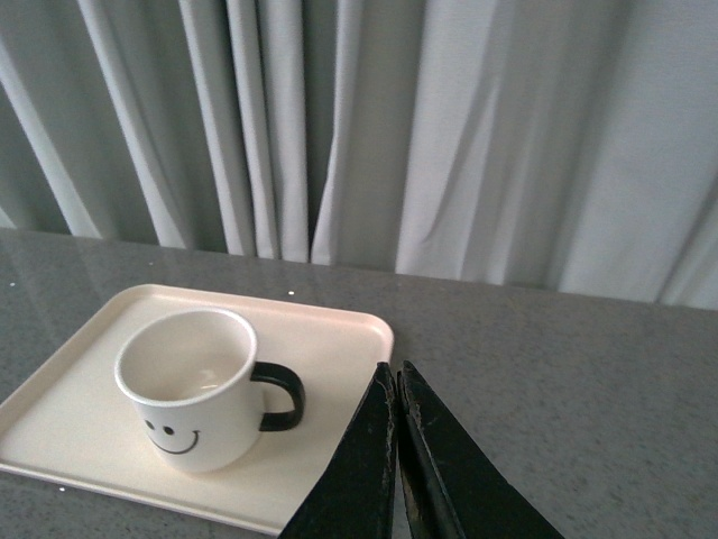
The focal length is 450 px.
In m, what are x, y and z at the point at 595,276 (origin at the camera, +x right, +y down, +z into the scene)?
(0.261, 0.002, 0.491)

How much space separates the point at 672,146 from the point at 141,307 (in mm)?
544

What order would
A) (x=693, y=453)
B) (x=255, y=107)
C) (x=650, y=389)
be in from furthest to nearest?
(x=255, y=107)
(x=650, y=389)
(x=693, y=453)

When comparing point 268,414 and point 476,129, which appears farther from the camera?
point 476,129

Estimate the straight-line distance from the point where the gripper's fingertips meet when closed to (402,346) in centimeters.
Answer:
34.7

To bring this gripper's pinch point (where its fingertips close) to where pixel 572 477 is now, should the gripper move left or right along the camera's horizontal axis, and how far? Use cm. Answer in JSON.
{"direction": "right", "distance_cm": 14.8}

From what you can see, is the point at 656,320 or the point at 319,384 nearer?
the point at 319,384

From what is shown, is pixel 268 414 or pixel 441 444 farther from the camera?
pixel 268 414

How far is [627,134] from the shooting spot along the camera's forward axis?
39.1 centimetres

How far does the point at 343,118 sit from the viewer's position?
0.441 metres

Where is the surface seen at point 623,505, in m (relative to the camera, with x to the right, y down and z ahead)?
(0.183, 0.160, 0.307)

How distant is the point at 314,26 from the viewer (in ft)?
1.366

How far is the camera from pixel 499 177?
1.458ft

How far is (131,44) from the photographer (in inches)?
17.80

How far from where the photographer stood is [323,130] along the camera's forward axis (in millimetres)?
470

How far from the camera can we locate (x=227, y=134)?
0.477 metres

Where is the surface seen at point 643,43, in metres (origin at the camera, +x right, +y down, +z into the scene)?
(0.227, -0.185, 0.354)

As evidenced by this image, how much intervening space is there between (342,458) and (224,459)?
0.941 feet

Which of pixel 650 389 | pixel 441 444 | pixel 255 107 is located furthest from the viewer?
pixel 255 107

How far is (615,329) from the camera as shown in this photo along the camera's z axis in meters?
0.463

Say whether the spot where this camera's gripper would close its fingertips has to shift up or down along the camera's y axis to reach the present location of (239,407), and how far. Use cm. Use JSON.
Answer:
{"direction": "down", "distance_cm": 6.6}

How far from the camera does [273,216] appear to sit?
0.537m

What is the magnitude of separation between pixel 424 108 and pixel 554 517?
346 millimetres

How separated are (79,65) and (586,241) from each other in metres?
0.595

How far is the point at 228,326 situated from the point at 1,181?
50.7 cm

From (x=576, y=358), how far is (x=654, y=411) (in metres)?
0.076

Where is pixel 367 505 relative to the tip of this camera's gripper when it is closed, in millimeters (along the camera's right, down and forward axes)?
(-7, 9, -40)
